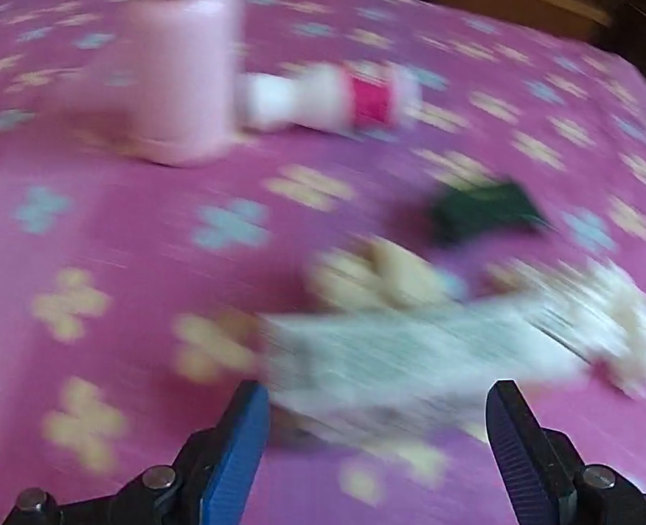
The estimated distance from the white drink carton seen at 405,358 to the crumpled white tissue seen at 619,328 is 6 in.
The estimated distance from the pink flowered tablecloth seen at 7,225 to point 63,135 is 4 in.
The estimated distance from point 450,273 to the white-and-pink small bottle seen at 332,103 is 5 in.
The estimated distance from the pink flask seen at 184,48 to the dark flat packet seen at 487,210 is 8 in.
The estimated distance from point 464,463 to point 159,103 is 10 in.
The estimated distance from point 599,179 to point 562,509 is 14 in.
